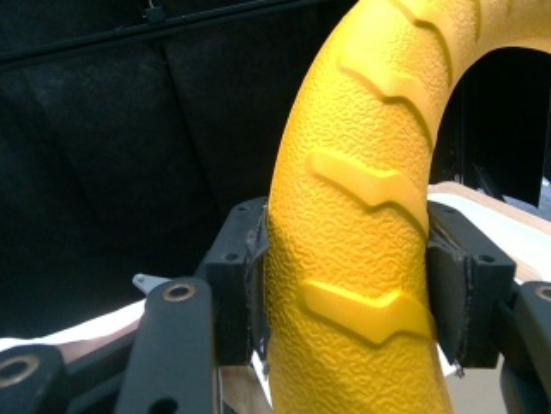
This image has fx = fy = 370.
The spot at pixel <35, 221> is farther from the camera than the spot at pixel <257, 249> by 111 cm.
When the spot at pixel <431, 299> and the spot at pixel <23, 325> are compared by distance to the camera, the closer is the spot at pixel <431, 299>.
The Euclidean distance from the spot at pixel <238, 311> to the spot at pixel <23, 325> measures 154 cm.
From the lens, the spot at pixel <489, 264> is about 7 cm away.
